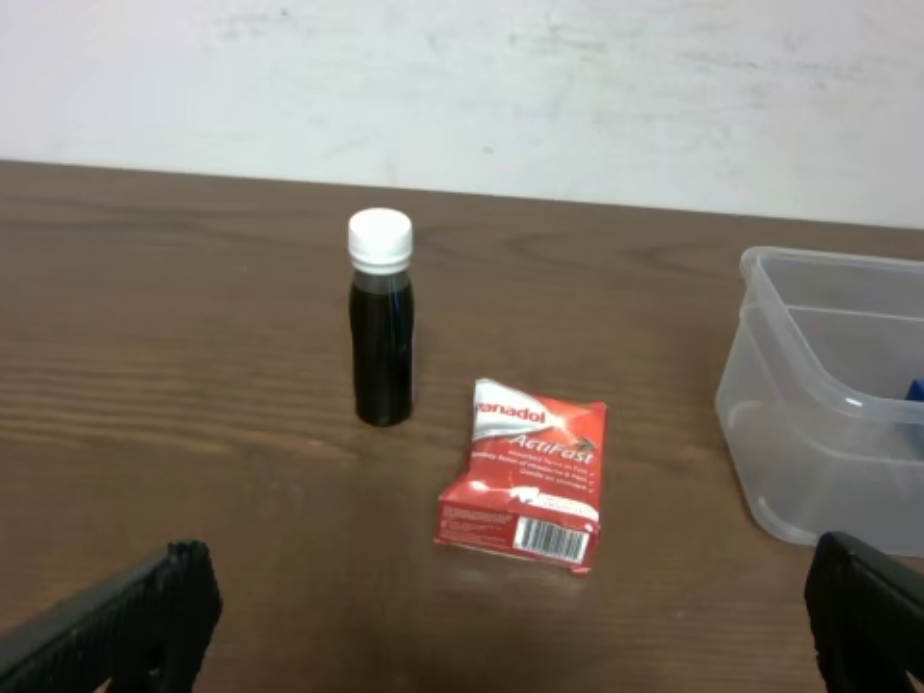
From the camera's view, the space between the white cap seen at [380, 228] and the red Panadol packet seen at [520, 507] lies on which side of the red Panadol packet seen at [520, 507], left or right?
Left.
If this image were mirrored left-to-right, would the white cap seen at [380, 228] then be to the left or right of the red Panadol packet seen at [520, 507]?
Right.
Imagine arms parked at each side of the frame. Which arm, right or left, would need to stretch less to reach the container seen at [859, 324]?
Right.
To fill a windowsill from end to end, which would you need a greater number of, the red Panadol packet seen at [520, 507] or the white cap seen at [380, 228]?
The white cap.
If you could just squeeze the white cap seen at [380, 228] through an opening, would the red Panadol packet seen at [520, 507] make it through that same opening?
No.
